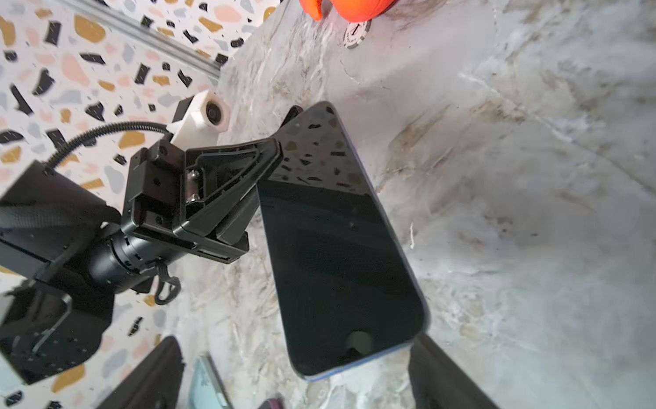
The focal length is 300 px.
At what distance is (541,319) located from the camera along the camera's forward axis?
165 millimetres

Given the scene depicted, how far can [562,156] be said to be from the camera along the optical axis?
0.558 feet

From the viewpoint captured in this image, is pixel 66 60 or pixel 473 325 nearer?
pixel 473 325

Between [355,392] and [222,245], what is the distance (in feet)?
0.48

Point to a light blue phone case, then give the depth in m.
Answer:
(208,404), 0.398 m

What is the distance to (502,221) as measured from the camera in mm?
186

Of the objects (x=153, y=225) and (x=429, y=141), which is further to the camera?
(x=429, y=141)

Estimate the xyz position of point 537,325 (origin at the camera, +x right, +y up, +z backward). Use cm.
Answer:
(10.4, -5.6, -16.6)

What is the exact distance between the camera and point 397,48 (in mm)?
276

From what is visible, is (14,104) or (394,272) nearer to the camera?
(394,272)

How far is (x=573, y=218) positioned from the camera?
16.2 cm

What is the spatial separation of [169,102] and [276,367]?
68.4 cm

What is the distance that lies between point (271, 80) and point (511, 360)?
0.45 meters

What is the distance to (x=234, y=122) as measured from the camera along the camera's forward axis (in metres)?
0.57

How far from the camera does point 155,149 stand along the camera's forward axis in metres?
0.20

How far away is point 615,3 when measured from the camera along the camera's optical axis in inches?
6.50

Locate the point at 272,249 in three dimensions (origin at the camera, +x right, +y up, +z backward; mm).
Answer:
(-33, -24, -169)

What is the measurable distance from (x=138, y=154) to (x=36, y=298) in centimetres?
16.1
